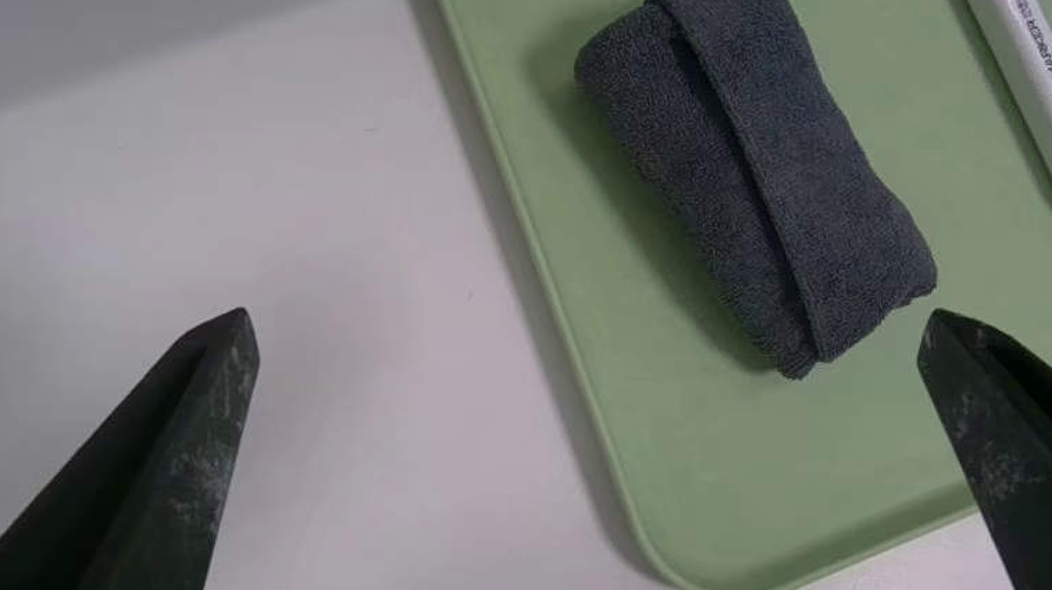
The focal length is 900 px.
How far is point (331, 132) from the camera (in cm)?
28.2
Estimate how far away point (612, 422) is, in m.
0.28
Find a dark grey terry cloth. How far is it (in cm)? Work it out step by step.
Pixel: (701, 78)
Edge pixels: (679, 217), (840, 111)
Span in pixels = √((840 − 679)² + (217 − 111)²) = 193 px
True span ≈ 5.6 cm
Depth = focal length × true span ÷ span in pixels = 900 × 5.6 ÷ 193 = 26.1 cm
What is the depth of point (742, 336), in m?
0.29
